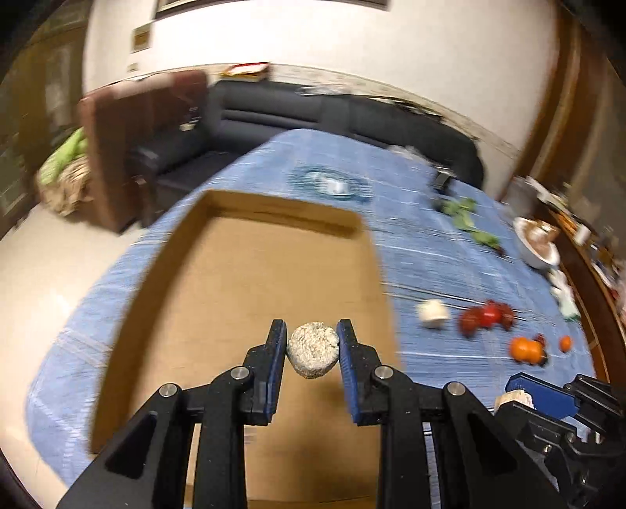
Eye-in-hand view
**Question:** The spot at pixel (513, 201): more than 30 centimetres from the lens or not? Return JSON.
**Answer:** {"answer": true}

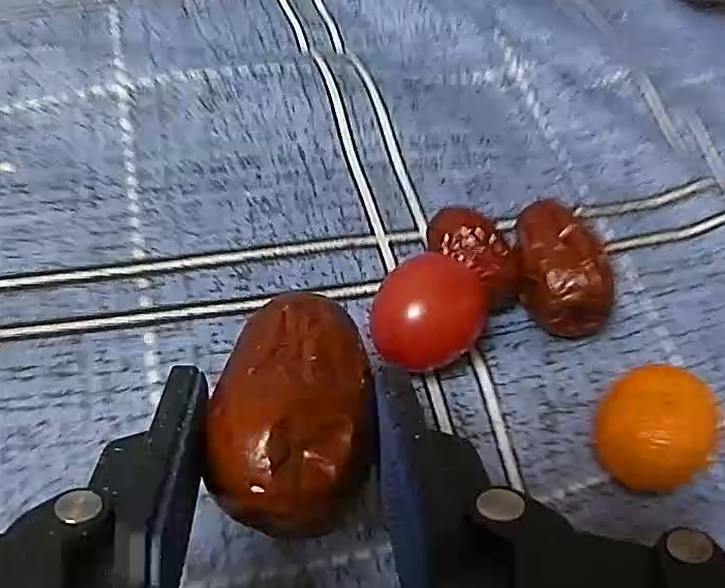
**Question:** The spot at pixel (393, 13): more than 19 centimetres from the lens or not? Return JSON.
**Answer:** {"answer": true}

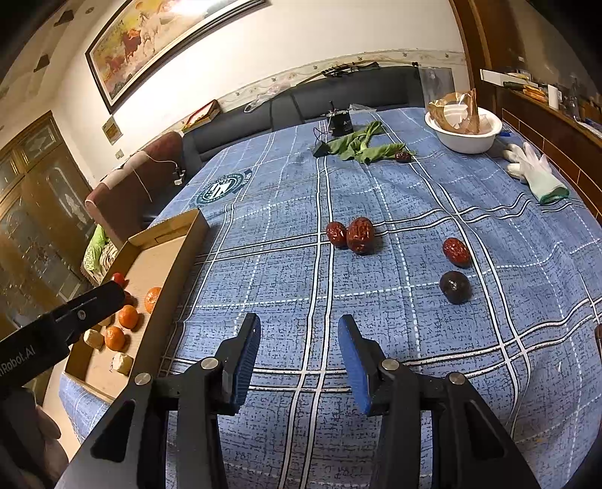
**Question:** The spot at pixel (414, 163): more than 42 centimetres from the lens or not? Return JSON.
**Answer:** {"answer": false}

